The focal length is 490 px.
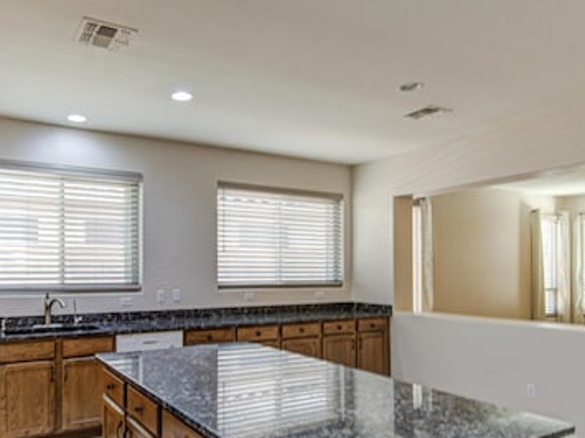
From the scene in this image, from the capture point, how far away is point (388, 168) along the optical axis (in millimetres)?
5948

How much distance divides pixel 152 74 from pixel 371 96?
5.40 ft

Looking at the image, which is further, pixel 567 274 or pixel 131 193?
pixel 567 274

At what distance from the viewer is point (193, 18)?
2527 mm

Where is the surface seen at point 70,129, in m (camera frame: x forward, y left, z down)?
(4.24, 2.05, -0.83)

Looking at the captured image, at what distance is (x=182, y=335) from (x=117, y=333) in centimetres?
61

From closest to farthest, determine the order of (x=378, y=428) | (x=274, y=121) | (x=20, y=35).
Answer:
(x=378, y=428) < (x=20, y=35) < (x=274, y=121)

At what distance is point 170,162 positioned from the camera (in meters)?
4.87

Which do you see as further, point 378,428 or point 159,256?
point 159,256

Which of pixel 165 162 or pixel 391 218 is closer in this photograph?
pixel 165 162

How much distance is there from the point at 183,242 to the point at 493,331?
3.08 meters

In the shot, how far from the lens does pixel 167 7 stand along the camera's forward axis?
7.87ft

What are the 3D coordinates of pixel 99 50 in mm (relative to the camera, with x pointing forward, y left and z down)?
(2786, 1150, -1003)

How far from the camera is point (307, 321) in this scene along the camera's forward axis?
506 centimetres

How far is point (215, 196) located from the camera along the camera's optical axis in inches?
203

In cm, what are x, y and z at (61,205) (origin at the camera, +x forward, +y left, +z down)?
(422, 214, -13)

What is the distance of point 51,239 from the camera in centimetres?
413

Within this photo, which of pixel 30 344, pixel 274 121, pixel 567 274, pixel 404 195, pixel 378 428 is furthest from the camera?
pixel 567 274

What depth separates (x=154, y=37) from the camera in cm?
269

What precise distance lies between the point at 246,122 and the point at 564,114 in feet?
8.26

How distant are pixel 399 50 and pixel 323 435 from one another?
232 centimetres

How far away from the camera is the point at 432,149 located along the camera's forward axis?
5.40m

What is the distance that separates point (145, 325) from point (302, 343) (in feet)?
5.50
